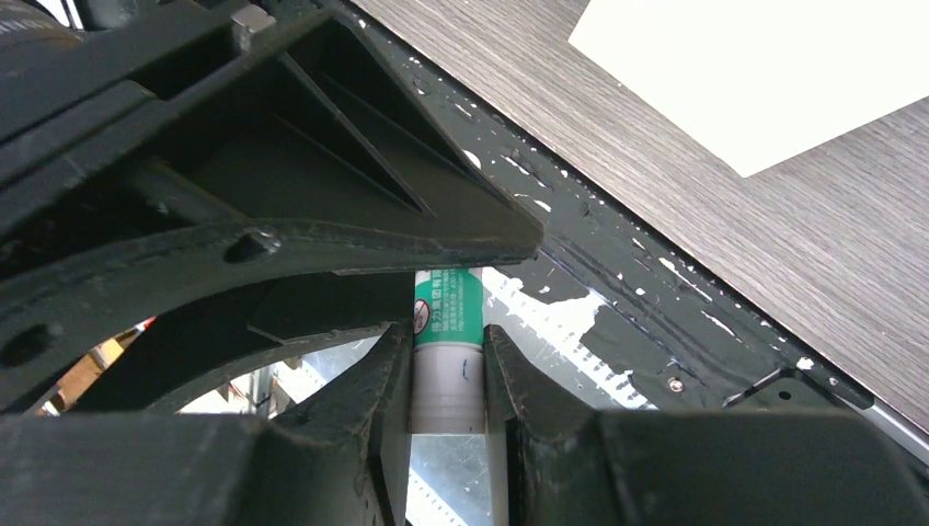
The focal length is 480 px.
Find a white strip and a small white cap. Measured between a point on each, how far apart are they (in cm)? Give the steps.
White strip: pixel (769, 76), depth ≈ 22.8 cm
Small white cap: pixel (446, 410), depth ≈ 11.4 cm
Difference in the image plane ≈ 20.0 cm
Depth difference = 22.8 - 11.4 = 11.4 cm
Straight-line distance = √(difference in the image plane² + depth difference²) = √(20.0² + 11.4²) = 23.0 cm
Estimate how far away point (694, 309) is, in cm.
30.5
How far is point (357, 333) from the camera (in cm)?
14.4
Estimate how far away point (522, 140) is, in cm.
32.5
